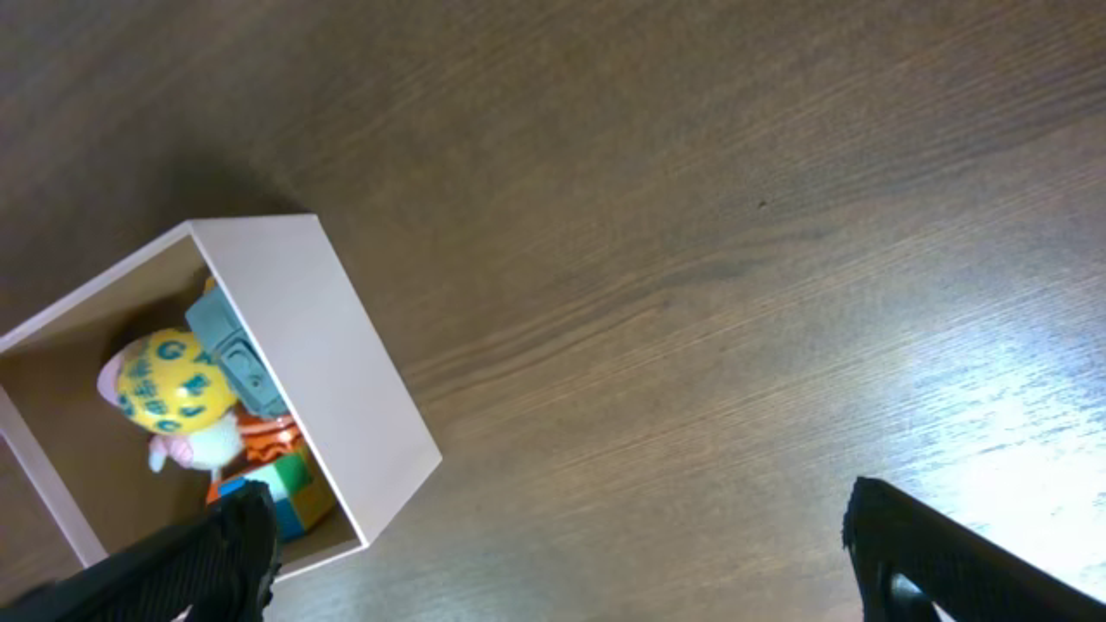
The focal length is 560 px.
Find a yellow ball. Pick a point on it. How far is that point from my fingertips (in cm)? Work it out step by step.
Where the fingertips would meet: at (546, 515), depth ≈ 9.5 cm
Yellow ball: at (175, 387), depth ≈ 31.8 cm
Ahead = object depth − fingertip depth = 31.8 − 9.5 = 22.3 cm
Right of the fingertips ≈ -21.3 cm
Down from the fingertips ≈ 1.0 cm
Distance = √(ahead² + right² + down²) = √(22.3² + (-21.3)² + 1.0²) = 30.9 cm
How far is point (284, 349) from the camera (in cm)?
29.2
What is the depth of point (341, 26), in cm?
34.4
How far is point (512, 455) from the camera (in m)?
0.374
